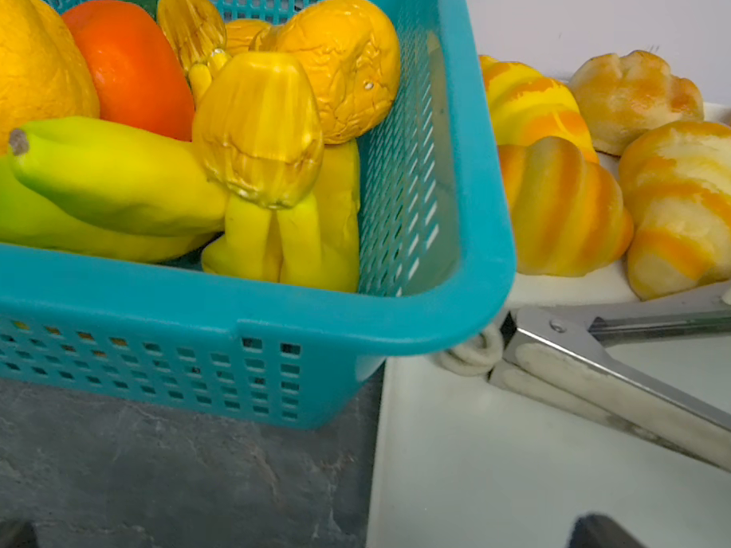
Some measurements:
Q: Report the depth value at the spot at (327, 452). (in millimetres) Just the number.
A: 208
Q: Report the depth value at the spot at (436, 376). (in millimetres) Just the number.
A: 229
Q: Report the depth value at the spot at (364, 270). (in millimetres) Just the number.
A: 237
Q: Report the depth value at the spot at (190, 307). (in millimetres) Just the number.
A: 113
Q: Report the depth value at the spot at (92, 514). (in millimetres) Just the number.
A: 178
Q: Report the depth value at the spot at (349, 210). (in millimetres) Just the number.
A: 255
